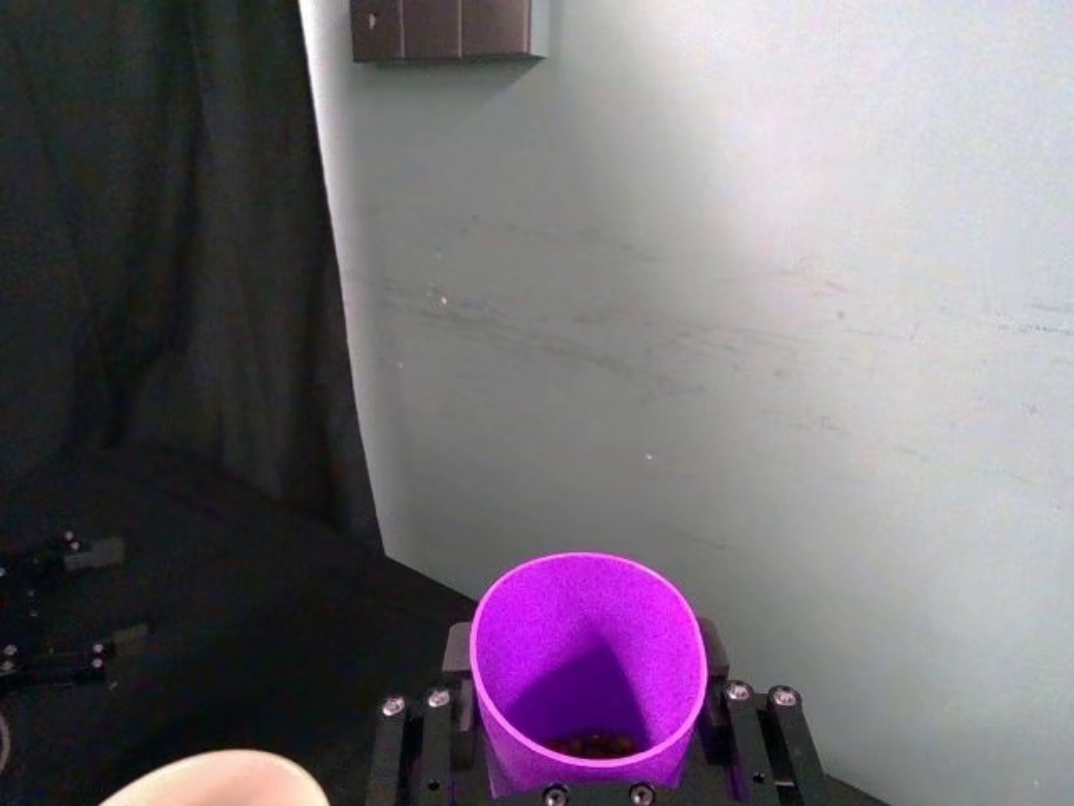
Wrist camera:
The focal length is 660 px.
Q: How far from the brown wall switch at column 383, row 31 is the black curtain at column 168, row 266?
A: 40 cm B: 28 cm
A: A
